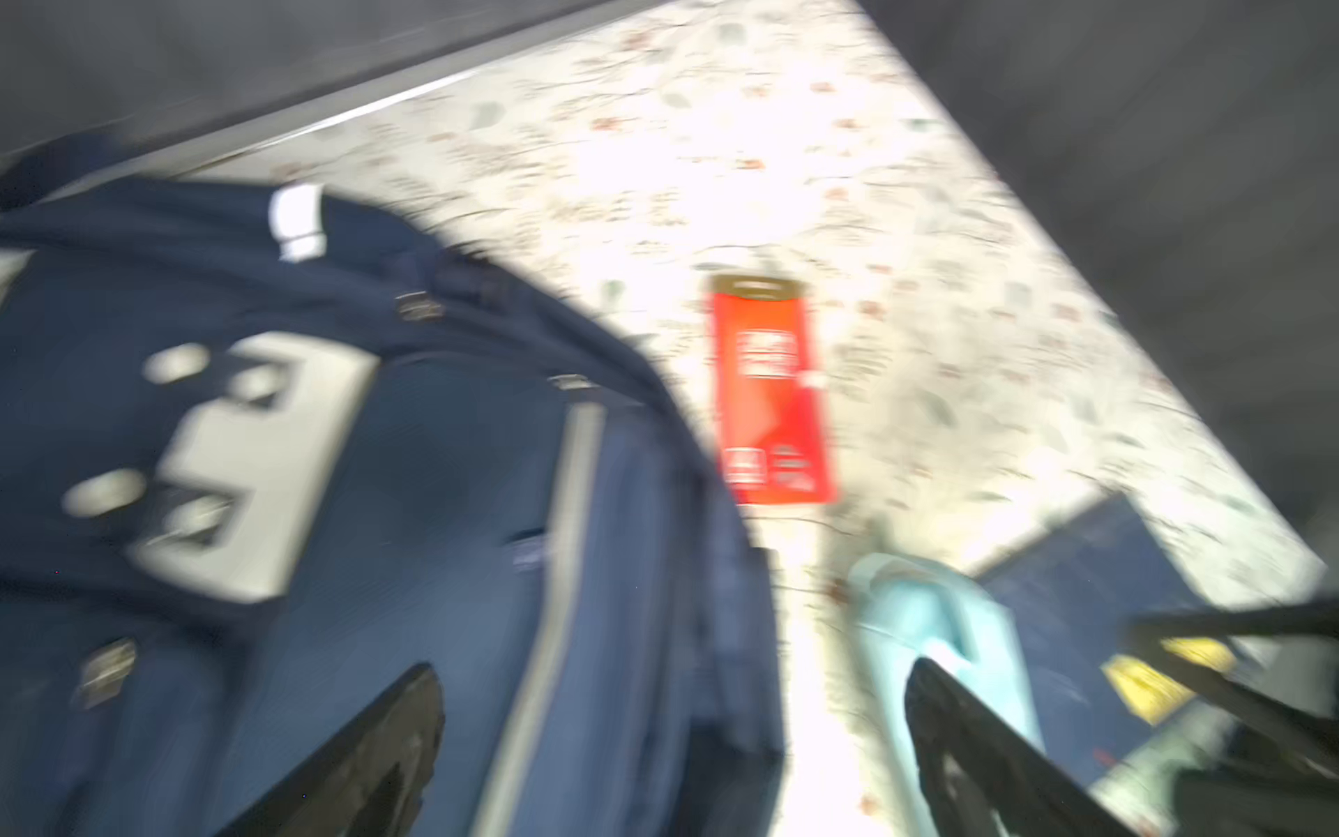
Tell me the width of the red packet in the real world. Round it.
8 centimeters.
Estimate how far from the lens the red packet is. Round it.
34 centimeters.
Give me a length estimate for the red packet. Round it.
16 centimeters.
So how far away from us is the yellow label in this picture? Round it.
33 centimeters.
